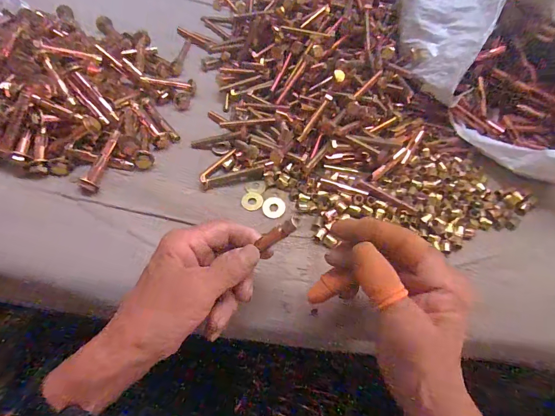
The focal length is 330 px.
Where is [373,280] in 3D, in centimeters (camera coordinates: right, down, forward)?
(5.5, 4.2, 18.9)

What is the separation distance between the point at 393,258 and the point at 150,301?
0.154 m

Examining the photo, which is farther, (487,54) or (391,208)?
(487,54)

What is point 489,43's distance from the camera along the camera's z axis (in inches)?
14.45

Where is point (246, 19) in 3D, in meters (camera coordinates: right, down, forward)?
(-0.038, -0.229, 0.397)

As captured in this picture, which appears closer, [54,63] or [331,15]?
[54,63]

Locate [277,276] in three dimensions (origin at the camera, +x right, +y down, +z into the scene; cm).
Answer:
(0.0, 5.9, 28.0)

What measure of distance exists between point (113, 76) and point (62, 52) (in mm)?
54

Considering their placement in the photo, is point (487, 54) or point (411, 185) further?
point (487, 54)

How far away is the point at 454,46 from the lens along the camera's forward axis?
339 mm

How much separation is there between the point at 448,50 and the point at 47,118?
40.2 cm

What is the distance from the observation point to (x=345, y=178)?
13.11 inches

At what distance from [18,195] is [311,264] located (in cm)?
27.8

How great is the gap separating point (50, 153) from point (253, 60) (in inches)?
9.57

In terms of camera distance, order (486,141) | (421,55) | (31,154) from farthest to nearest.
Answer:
(421,55) > (486,141) > (31,154)

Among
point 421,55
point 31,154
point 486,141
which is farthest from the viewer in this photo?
point 421,55

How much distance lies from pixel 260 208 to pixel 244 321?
0.343ft

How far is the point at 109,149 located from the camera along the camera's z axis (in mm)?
314

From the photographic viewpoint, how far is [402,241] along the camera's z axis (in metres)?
0.199

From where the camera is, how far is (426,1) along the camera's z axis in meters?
0.364

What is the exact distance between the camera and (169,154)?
34.6 cm

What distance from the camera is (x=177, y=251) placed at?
0.218 m

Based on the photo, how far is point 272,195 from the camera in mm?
323
